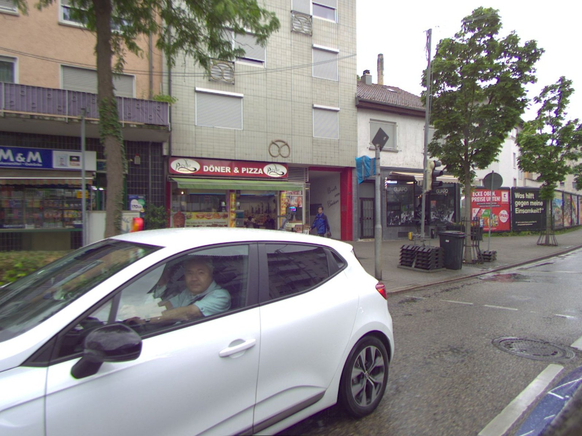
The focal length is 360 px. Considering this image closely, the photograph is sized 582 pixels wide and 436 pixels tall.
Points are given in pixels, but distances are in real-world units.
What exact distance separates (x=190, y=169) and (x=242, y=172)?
2.29 m

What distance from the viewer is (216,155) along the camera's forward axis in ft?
48.8

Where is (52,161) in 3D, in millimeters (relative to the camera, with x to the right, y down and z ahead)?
(-8339, -1896, 12108)

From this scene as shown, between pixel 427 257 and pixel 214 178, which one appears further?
pixel 214 178

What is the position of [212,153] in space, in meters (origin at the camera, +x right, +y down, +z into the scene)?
(-3.25, -2.59, 14.75)

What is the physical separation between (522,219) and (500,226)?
2084 mm

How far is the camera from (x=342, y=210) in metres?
19.0

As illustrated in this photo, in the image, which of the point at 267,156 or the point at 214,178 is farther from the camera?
the point at 267,156

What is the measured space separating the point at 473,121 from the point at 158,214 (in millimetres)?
11245

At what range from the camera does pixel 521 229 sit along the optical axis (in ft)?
80.0

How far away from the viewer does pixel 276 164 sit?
16224 mm

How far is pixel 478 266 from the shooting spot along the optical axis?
10982 millimetres

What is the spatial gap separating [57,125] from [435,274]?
1236cm

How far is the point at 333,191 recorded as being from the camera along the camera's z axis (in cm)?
1996

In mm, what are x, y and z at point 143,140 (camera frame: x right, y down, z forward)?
(-5749, -2910, 13697)

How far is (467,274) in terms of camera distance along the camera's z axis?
32.5 feet

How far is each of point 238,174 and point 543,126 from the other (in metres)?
14.9

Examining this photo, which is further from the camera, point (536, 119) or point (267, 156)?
point (536, 119)

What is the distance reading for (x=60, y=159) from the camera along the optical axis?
12261mm

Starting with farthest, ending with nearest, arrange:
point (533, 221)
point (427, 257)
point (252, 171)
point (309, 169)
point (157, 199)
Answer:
point (533, 221), point (309, 169), point (252, 171), point (157, 199), point (427, 257)

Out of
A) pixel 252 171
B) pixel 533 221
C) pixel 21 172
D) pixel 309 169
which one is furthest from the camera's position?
pixel 533 221

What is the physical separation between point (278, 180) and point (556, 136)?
1392 centimetres

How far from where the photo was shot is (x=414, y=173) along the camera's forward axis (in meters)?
19.3
